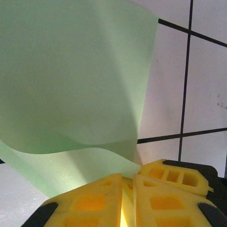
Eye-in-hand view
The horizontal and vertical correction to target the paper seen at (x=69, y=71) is 0.036 m left and 0.045 m up.
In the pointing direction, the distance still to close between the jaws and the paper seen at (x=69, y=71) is 0.047 m.
